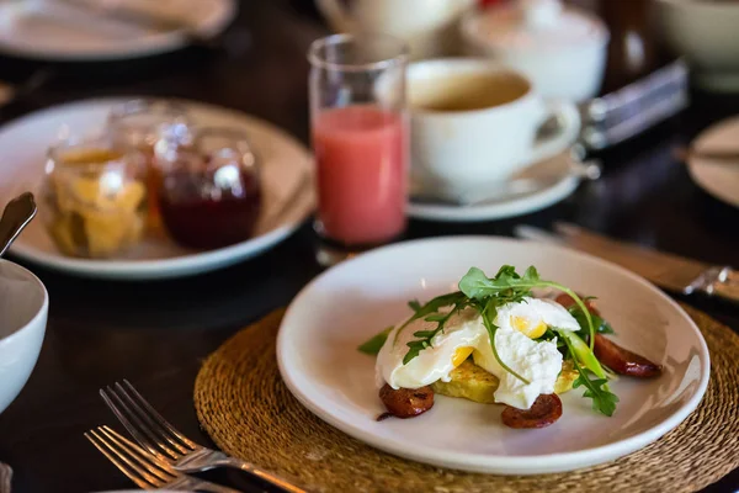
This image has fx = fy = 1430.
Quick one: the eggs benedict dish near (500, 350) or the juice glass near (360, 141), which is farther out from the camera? The juice glass lies farther out.
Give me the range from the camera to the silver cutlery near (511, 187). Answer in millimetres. Estimated at 1043 millimetres.
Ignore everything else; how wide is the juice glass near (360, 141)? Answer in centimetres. roughly 6.3 centimetres
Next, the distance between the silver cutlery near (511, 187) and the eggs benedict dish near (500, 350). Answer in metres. Around 0.315 metres.
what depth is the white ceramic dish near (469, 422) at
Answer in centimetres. Its depth is about 75.4 centimetres.
